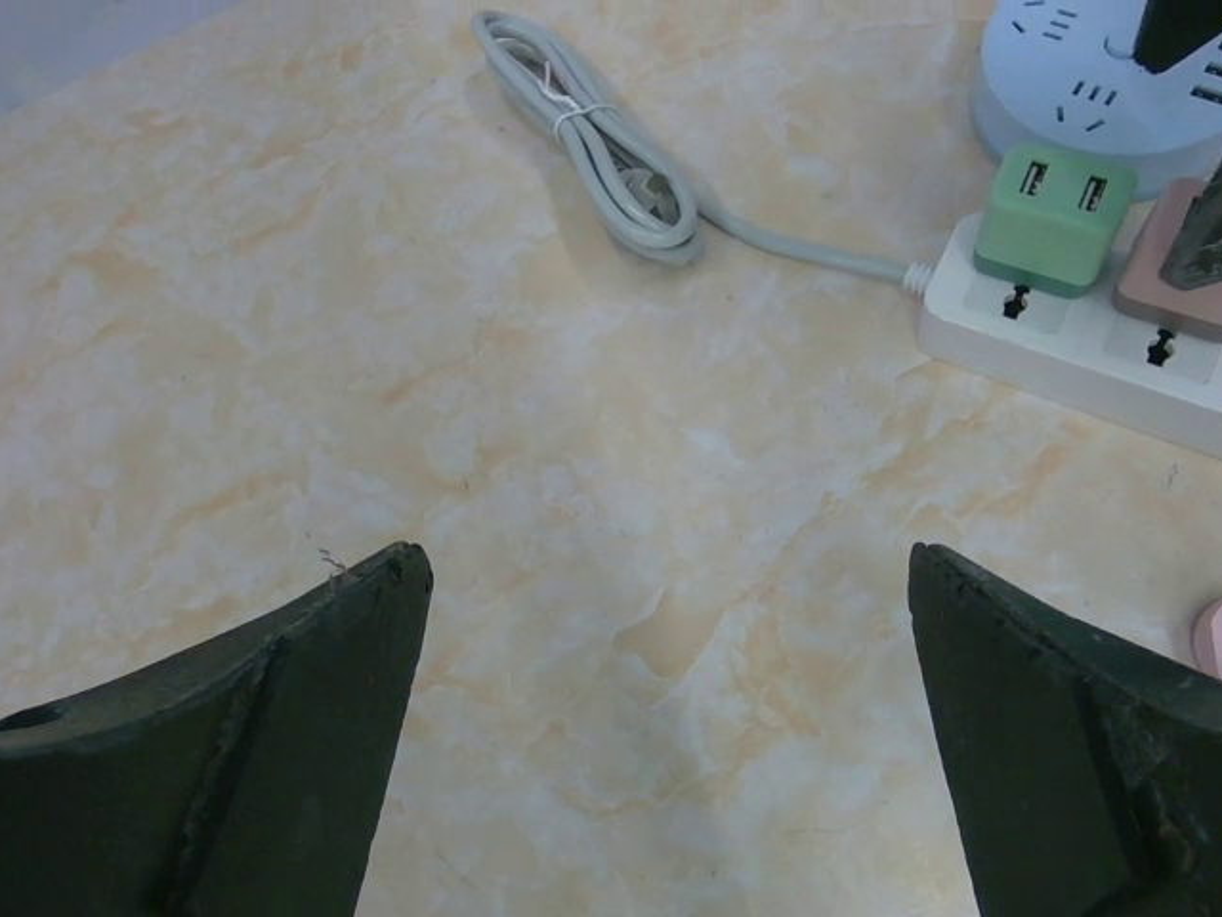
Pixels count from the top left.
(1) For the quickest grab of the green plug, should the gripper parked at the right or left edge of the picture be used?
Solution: right
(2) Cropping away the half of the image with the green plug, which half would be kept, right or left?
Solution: left
